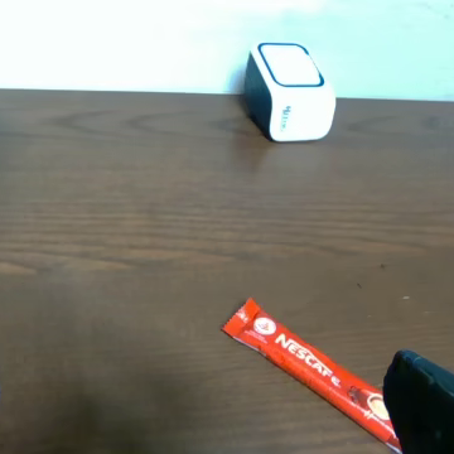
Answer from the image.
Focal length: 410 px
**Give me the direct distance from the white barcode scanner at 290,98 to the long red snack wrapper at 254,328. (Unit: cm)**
30.7

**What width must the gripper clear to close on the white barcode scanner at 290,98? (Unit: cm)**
11.9

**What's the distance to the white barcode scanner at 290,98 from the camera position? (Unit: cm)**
48.1

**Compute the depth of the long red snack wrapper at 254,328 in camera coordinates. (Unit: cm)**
28.2

